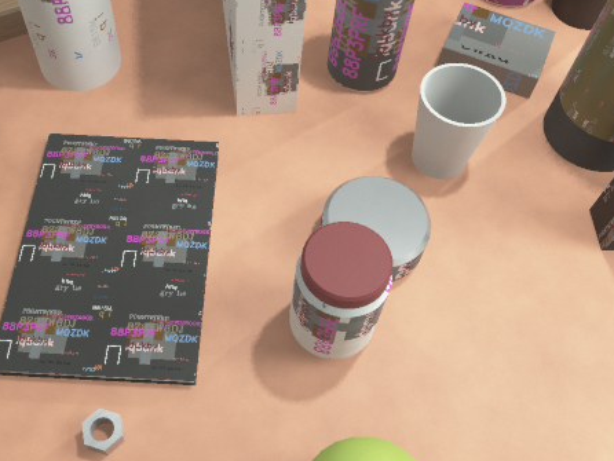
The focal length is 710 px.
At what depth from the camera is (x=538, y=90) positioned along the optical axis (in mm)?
686

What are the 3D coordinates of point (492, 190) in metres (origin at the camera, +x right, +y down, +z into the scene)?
(0.158, -0.034, 0.619)

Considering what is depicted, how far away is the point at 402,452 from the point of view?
43.4 cm

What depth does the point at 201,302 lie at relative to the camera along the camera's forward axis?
0.531 m

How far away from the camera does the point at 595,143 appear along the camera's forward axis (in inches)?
24.12

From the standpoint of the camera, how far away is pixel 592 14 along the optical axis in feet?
2.345

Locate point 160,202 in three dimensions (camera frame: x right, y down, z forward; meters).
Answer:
(-0.120, -0.023, 0.574)

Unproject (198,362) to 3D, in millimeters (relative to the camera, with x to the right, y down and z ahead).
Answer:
(-80, 97, 516)

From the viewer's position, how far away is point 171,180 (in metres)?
0.587

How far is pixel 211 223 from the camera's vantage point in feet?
1.897

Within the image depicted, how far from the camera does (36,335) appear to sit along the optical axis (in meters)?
0.506

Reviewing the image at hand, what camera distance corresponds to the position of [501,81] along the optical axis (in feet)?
2.214

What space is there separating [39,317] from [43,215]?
0.091 meters
